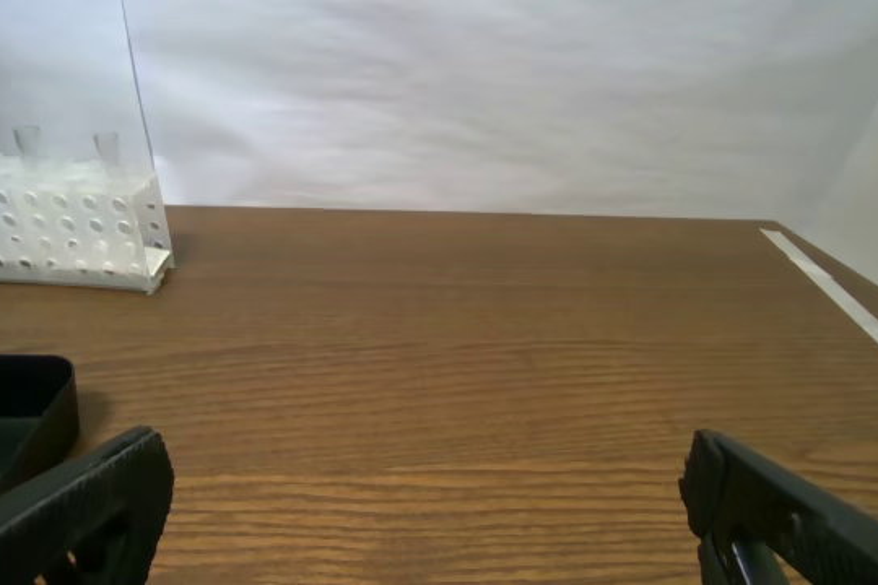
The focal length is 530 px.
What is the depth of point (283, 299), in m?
0.45
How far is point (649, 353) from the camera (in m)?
0.43
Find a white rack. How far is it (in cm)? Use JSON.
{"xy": [49, 221], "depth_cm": 40.9}
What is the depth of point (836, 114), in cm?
62.8
